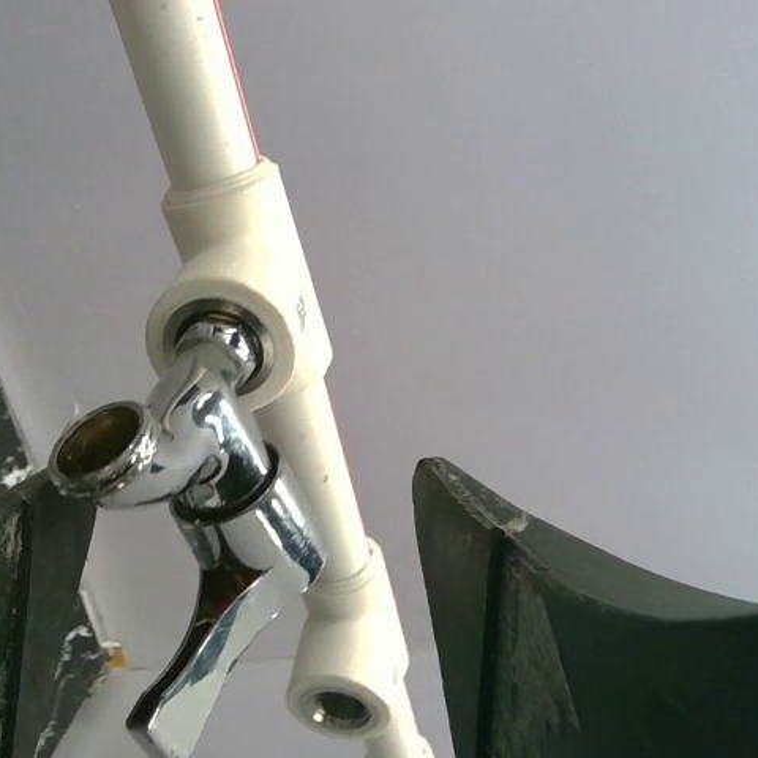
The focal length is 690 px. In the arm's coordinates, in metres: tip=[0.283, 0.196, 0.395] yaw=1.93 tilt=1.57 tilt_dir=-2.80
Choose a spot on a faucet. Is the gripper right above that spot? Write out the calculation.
Faucet: pixel (204, 472)
Spot straight below the gripper: (251, 466)
Gap right in the picture ≈ -0.011 m
Gap up in the picture ≈ -0.007 m
Picture right, in the arm's axes = (cos(yaw), sin(yaw)) = (cos(1.93), sin(1.93)) = (-0.352, 0.936)
Picture up, in the arm's axes = (-sin(yaw), cos(yaw)) = (-0.936, -0.352)
Move = gap right × picture right + gap up × picture up = -0.011 × (-0.352, 0.936) + (-0.007) × (-0.936, -0.352) = (0.010, -0.008) m
Target = tip + move = (0.283, 0.196) + (0.010, -0.008) = (0.293, 0.188) m
Length of the move = √(0.010² + (-0.008)²) = 0.013 m
Lined up (within 0.02 m)? 0.013 < 0.02, so yes
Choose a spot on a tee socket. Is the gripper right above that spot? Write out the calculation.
Tee socket: pixel (248, 302)
Spot straight below the gripper: (251, 466)
Gap right in the picture ≈ -0.013 m
Gap up in the picture ≈ 0.038 m
Picture right, in the arm's axes = (cos(yaw), sin(yaw)) = (cos(1.93), sin(1.93)) = (-0.352, 0.936)
Picture up, in the arm's axes = (-sin(yaw), cos(yaw)) = (-0.936, -0.352)
Move = gap right × picture right + gap up × picture up = -0.013 × (-0.352, 0.936) + 0.038 × (-0.936, -0.352) = (-0.031, -0.026) m
Target = tip + move = (0.283, 0.196) + (-0.031, -0.026) = (0.252, 0.170) m
Length of the move = √((-0.031)² + (-0.026)²) = 0.040 m
Lined up (within 0.02 m)? 0.040 ≥ 0.02, so no
